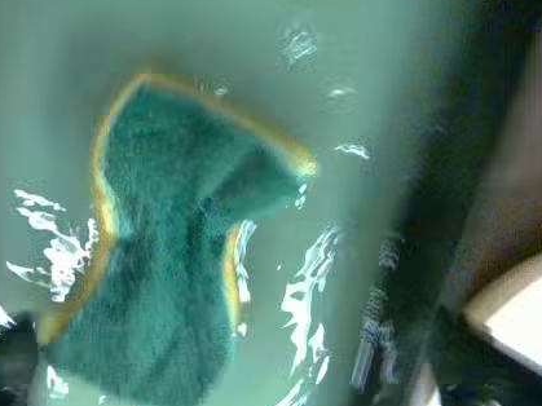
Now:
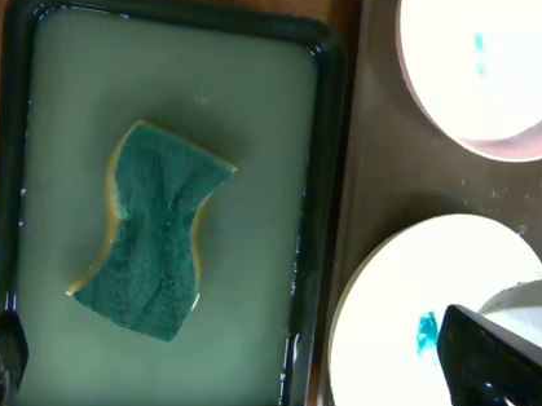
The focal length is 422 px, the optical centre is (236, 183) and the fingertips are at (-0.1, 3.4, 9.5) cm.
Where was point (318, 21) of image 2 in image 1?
out of view
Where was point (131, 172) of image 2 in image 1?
[130, 171]
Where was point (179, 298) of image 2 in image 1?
[205, 356]
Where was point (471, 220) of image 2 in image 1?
out of view
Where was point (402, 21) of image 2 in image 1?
out of view
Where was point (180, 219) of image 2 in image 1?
[206, 244]
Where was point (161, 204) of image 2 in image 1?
[183, 219]
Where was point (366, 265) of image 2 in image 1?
[503, 304]
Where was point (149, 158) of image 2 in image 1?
[161, 140]
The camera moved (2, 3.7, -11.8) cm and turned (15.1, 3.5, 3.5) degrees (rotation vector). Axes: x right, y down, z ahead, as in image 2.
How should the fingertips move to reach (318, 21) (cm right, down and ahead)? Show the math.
Match in image 1: out of view, so can't triangulate
Depth by eye ≈ 27.7 cm
Right of the camera = (x − centre x) × depth / focal length = (318 − 236) × 27.7 / 422 = 5.4 cm
Down from the camera = (y − centre y) × depth / focal length = (21 − 183) × 27.7 / 422 = -10.6 cm
From the fingertips = (right, down, depth) − fingertips = (5.4, -10.6, 27.7) − (-0.1, 3.4, 9.5) = (5.5, -14.0, 18.2) cm
If I closed now, would that point be between the fingertips? no
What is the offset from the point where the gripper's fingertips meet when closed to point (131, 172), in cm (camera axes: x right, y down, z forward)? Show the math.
Match in image 1: (130, 171)
Lens distortion: small
Corrected for the turn = (130, 171) rotated by (-15.1, -3.5, -3.5) degrees = (101, 293)
Disparity in y = 293 − 172 = 121 px
Pixels from centre = 293 − 183 = 110 px
Depth = (focal length × move down − pixels from centre × move ahead) / disparity = (422 × 3.7 − 110 × (-11.8)) / 121 = (1561.4 − (-1298)) / 121 = 2859.4 / 121 = 23.6 cm
Right of the camera = (x − centre x) × depth / focal length = (131 − 236) × 23.6 / 422 = -5.9 cm
Down from the camera = (y − centre y) × depth / focal length = (172 − 183) × 23.6 / 422 = -0.6 cm
From the fingertips = (right, down, depth) − fingertips = (-5.9, -0.6, 23.6) − (-0.1, 3.4, 9.5) = (-5.8, -4.0, 14.1) cm
If I closed now, would that point be between the fingertips? no
